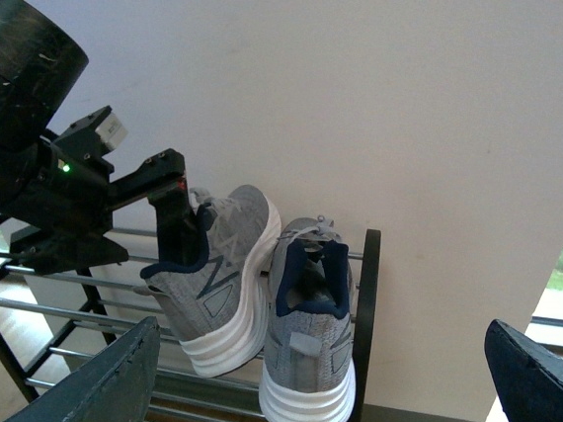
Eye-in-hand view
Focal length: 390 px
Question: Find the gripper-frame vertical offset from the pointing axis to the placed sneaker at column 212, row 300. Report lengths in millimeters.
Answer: Move the gripper 134 millimeters down.

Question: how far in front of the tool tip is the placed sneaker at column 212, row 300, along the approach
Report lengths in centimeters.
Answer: Close to 18 centimeters.

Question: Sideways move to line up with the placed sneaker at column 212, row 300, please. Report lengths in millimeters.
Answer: 72 millimeters left, more or less.

